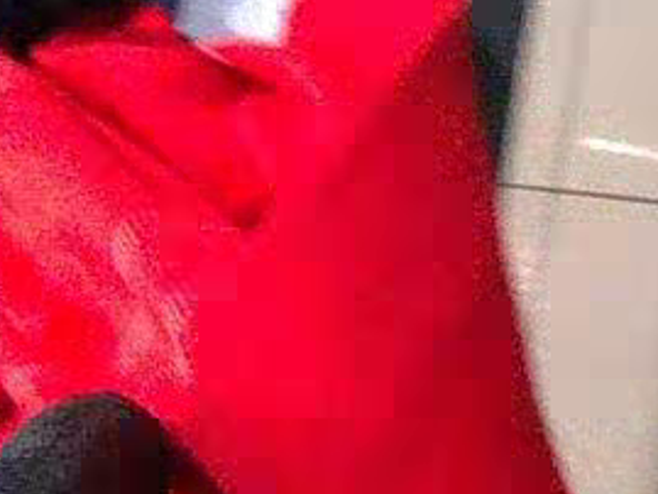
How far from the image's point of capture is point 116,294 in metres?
0.123

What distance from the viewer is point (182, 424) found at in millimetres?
99

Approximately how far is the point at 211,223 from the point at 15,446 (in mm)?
44

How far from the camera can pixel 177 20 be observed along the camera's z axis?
223 mm

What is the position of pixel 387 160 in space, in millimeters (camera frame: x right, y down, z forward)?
(7, -9, 113)

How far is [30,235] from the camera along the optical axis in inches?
6.37

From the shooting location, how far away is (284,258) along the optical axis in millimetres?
105

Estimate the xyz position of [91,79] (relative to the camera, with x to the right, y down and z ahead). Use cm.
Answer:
(-3.9, -2.7, 16.9)

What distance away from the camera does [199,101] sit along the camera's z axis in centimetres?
15.4

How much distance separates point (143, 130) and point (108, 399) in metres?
0.070

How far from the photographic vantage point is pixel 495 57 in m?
0.144

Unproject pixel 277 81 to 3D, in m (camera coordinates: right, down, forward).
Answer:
(-0.007, -0.023, 0.146)

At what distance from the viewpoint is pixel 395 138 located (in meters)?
0.115

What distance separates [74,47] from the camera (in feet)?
0.578
